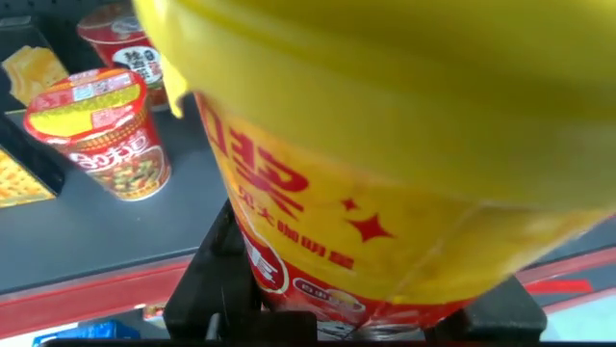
Which one's nearer, the spot at (72, 177) or the spot at (143, 118)?
Answer: the spot at (143, 118)
Work out how far the spot at (35, 319) is from the spot at (16, 143). No need to be exact.
Answer: 16 centimetres
How far does the camera sit from the spot at (159, 272)? No need to be exact.
Answer: 28 centimetres
